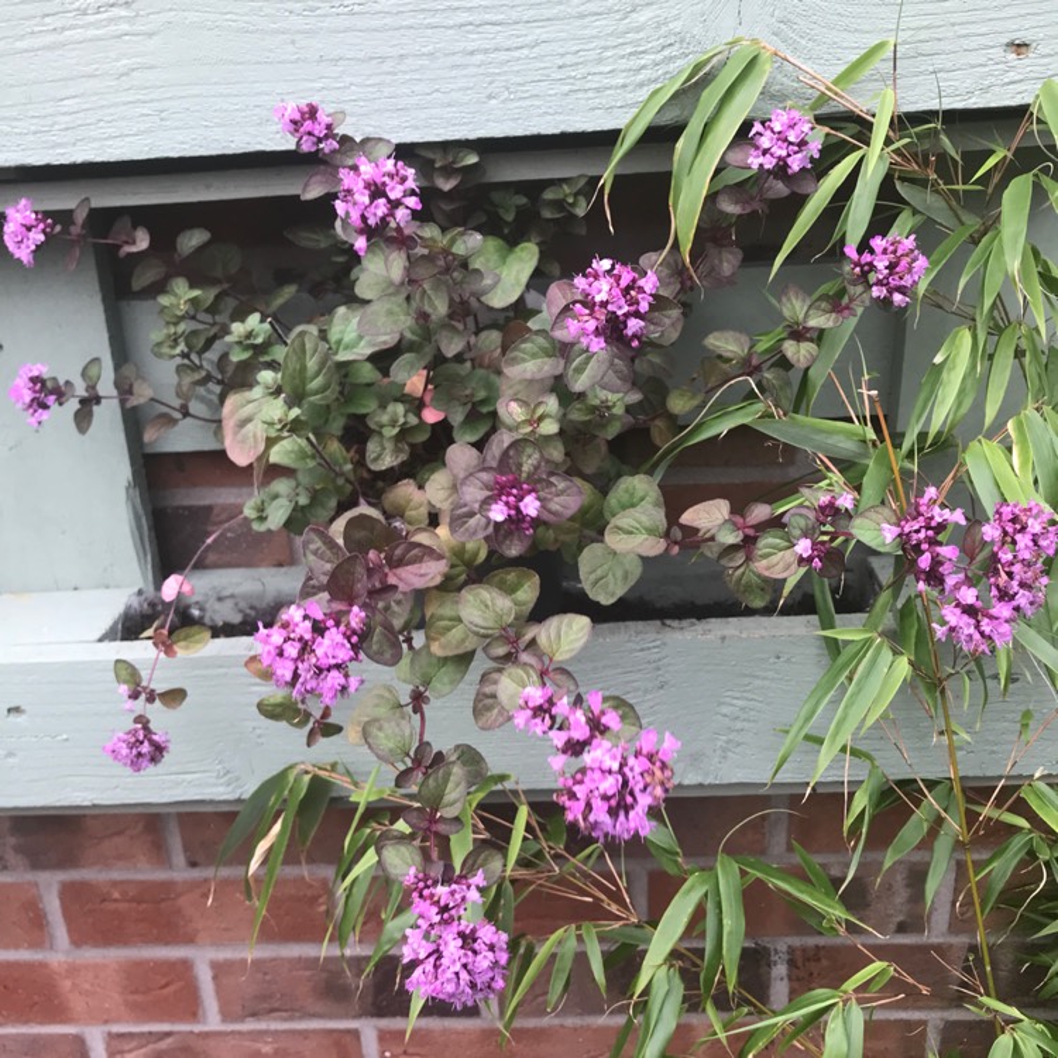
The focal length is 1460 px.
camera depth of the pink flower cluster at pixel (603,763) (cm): 77.8
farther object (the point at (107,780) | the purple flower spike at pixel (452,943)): point at (107,780)
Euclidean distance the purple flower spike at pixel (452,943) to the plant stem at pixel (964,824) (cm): 34.4
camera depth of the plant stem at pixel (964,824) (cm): 93.9
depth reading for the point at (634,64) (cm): 93.9
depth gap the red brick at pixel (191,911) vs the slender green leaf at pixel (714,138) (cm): 24.8
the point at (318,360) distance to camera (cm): 94.4
